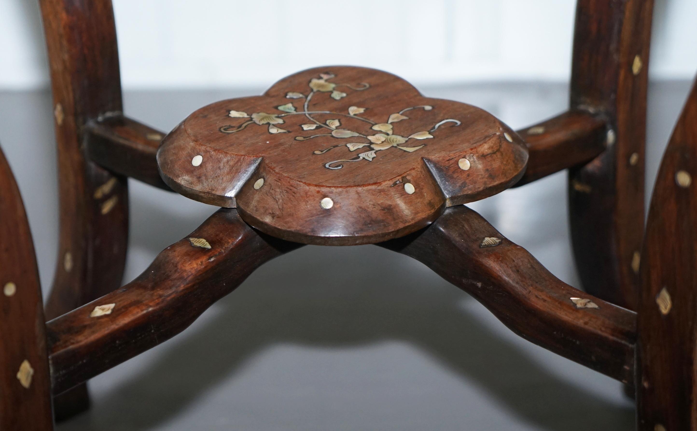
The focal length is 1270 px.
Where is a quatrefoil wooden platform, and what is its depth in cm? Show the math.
Location: (341, 156)
Opposite edges: (157, 159), (525, 156)
Apparent size = √((525 − 157)² + (159 − 156)²) = 368 px
True size ≈ 20.0 cm
Distance from the camera = focal length × true size / apparent size = 1270 × 20.0 / 368 = 69.0 cm
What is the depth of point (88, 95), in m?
0.83
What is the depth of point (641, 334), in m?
0.62
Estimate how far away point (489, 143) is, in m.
0.69
